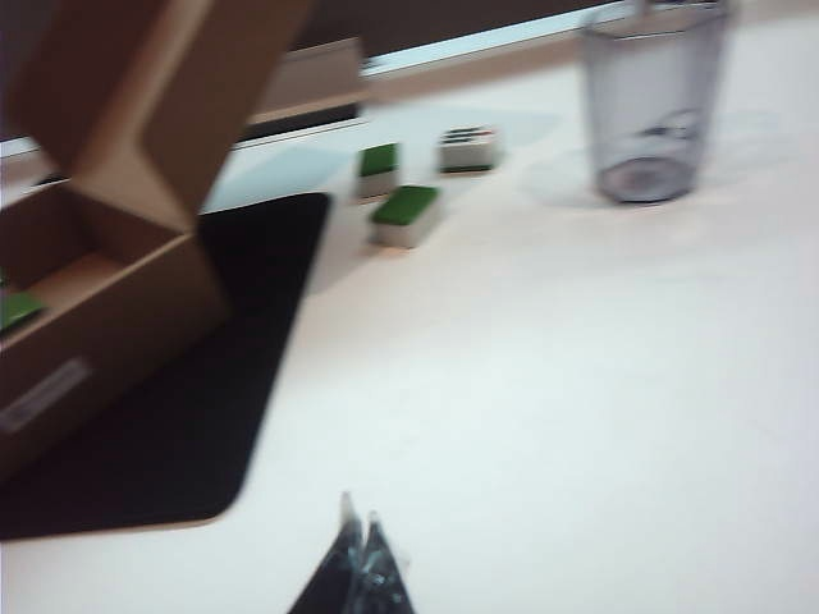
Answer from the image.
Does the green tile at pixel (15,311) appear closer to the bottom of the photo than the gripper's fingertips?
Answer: No.
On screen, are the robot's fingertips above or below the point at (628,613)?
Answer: Above.
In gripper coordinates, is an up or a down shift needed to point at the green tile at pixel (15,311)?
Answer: Down.
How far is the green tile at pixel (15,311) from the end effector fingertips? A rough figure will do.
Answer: 309 millimeters.
